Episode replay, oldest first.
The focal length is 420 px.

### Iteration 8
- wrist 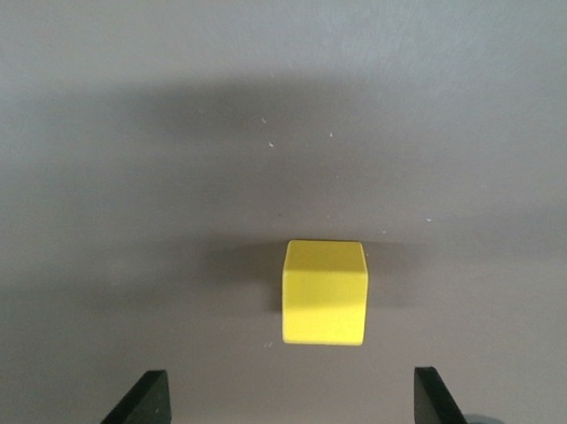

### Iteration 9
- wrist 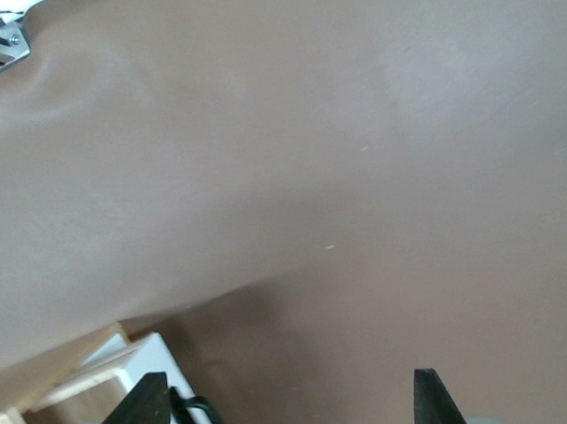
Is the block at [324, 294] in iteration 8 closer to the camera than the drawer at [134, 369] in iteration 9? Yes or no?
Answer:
yes
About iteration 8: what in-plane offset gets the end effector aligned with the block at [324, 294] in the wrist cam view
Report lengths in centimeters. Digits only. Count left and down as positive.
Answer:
-1.4, -0.8
